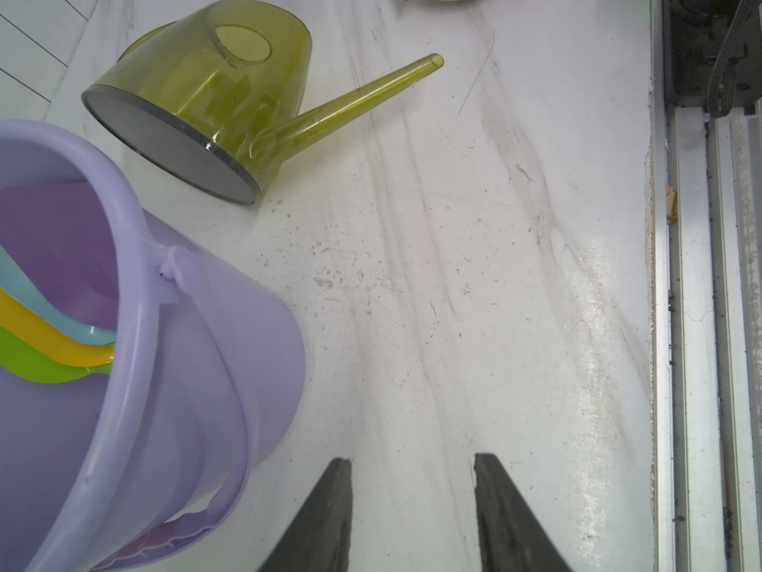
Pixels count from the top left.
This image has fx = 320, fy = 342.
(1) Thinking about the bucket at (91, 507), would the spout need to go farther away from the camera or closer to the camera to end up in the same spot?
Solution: closer
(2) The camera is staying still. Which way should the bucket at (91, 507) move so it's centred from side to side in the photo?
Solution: right
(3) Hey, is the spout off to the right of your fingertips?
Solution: no
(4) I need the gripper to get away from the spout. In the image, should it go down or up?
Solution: down
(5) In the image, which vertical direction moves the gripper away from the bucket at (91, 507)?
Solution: up
